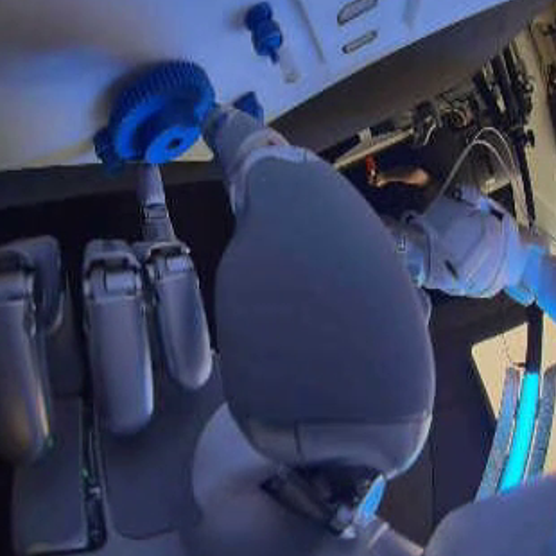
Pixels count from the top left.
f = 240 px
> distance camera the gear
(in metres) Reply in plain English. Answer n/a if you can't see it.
0.090m.
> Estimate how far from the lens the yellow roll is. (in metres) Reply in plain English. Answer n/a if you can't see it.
n/a
